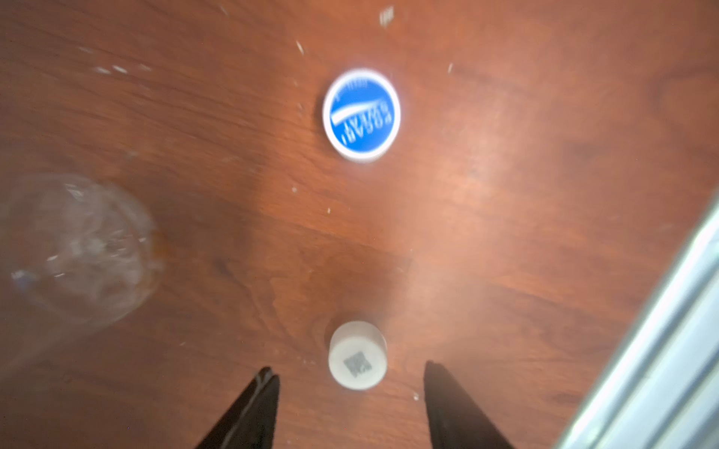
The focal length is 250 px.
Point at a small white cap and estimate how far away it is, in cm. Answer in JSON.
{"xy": [358, 345], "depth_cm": 12.4}
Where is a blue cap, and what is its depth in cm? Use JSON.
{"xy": [360, 109], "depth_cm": 10.1}
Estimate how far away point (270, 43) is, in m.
0.106
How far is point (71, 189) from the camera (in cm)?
12.5
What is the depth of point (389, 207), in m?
0.120
